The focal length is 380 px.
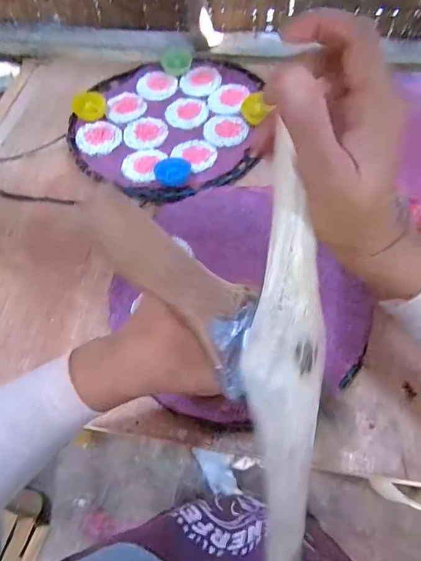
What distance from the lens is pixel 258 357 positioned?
20.7 centimetres

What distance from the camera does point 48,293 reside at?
553 mm

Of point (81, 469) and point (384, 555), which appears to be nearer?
point (384, 555)

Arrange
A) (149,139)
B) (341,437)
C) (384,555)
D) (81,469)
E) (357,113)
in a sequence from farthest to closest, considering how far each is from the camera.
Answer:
(81,469) → (384,555) → (149,139) → (341,437) → (357,113)

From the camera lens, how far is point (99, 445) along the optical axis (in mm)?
1270

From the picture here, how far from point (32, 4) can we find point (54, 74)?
21.9 cm

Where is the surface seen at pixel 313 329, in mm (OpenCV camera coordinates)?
(60, 28, 221)

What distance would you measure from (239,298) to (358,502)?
1160 millimetres

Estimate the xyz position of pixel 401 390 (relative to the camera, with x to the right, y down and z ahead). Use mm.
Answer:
(236, 136, 473)

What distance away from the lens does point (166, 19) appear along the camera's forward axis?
2.839ft

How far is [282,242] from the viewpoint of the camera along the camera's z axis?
0.21 m

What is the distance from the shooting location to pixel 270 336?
20.7 cm

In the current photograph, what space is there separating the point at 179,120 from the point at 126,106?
111 millimetres

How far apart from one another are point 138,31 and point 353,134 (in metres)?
0.90

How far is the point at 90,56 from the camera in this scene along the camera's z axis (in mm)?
837

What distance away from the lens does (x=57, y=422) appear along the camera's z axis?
0.859 feet

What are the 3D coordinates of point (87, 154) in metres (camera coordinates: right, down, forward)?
(-0.213, -0.218, 0.663)

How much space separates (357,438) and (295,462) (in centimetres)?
26.5

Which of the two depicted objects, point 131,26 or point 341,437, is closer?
point 341,437

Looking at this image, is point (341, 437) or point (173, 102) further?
point (173, 102)

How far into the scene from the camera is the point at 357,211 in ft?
0.65

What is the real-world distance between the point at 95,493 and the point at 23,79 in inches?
46.38

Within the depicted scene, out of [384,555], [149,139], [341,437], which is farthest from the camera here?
[384,555]
